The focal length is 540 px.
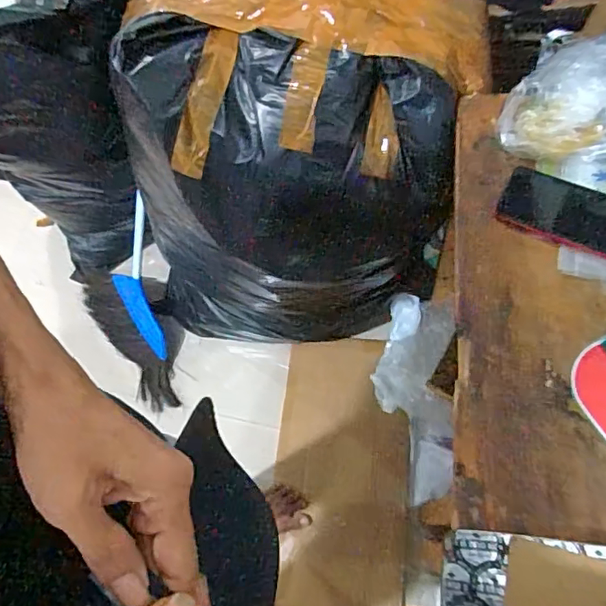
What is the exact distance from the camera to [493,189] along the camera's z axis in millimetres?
641

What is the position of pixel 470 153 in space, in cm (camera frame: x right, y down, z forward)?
(20.7, -18.5, 65.9)

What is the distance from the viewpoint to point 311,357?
1333 millimetres

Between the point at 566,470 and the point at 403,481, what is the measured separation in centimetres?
72.1

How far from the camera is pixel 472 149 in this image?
663 millimetres

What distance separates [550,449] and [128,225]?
4.027 feet

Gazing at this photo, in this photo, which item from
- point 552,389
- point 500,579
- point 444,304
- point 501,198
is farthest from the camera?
point 444,304

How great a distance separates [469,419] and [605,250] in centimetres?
24.5

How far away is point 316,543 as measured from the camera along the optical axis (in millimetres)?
1207

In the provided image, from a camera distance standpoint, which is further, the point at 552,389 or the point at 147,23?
the point at 147,23

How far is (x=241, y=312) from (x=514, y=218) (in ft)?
2.314

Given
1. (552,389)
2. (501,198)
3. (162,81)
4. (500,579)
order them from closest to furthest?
(500,579) → (552,389) → (501,198) → (162,81)

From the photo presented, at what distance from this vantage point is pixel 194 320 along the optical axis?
1332 millimetres

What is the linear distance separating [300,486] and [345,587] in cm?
22.7

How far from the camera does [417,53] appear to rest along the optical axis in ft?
2.225

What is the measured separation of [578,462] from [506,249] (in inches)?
9.20

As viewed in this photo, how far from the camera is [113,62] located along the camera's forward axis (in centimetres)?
67.4

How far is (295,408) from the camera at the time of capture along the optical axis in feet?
4.349

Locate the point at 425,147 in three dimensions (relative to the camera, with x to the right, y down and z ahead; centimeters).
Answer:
(16.2, -20.6, 70.5)

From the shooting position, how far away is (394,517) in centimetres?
118.7

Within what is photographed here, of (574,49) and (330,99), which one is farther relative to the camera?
(330,99)

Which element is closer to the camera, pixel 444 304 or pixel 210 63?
pixel 210 63

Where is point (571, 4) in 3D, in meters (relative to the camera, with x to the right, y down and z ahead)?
(0.516, -0.573, 1.018)
